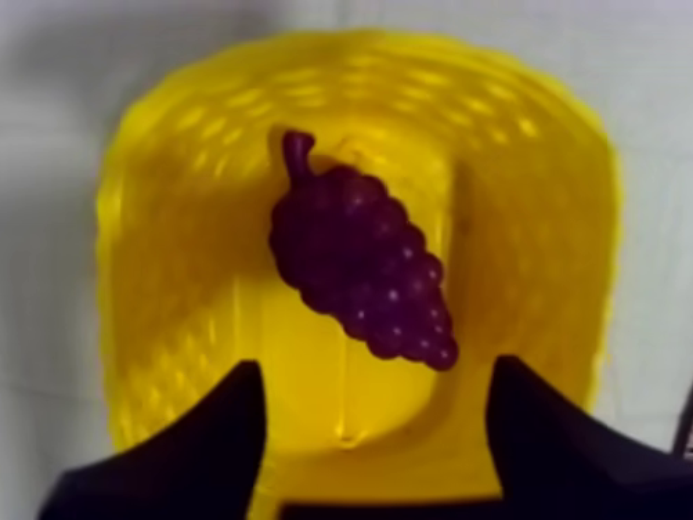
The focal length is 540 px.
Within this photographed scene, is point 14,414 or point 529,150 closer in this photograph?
point 529,150

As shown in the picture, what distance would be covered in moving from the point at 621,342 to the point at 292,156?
0.743ft

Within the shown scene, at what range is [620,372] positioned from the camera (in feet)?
0.99

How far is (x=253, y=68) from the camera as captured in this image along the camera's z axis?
0.18m

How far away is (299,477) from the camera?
0.978 ft

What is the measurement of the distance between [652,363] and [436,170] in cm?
18.9

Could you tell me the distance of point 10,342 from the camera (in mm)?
312

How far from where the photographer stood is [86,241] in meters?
0.30

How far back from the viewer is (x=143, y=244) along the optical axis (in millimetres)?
209

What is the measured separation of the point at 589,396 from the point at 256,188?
197 millimetres

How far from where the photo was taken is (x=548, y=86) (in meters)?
0.17

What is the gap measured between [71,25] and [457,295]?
28.7 centimetres

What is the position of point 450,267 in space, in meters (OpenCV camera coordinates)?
(0.057, 0.004, 0.291)

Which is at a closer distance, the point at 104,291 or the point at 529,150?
the point at 104,291

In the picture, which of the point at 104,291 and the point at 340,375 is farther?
the point at 340,375

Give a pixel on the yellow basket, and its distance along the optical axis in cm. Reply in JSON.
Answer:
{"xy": [176, 123], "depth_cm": 19.8}

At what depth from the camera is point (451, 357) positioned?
0.873 ft

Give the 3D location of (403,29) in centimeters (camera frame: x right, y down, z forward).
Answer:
(3.1, -12.8, 27.7)
